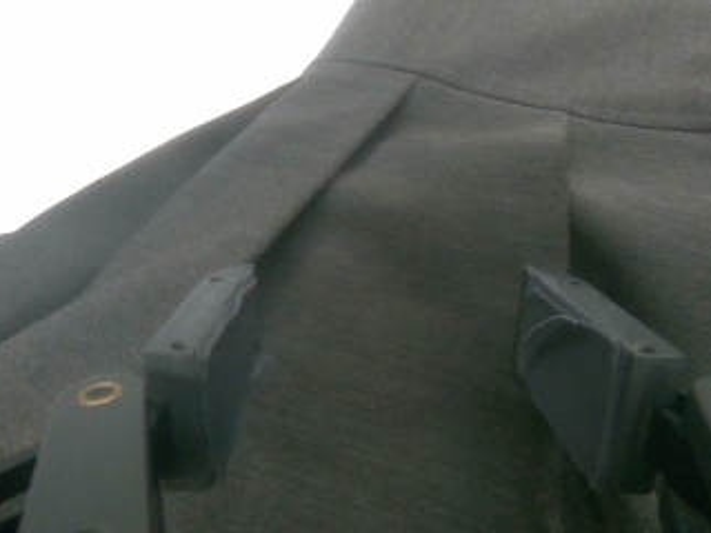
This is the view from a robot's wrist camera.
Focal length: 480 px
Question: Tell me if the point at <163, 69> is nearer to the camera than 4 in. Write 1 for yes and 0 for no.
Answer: 0

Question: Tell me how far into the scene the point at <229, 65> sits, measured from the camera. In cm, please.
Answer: 25.6 cm

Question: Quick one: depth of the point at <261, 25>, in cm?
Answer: 26.8 cm

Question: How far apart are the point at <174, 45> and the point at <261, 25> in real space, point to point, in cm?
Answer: 4.9 cm

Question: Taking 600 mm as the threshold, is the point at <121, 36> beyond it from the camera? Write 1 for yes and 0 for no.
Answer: 0

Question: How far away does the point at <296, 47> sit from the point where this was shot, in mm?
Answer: 261 mm

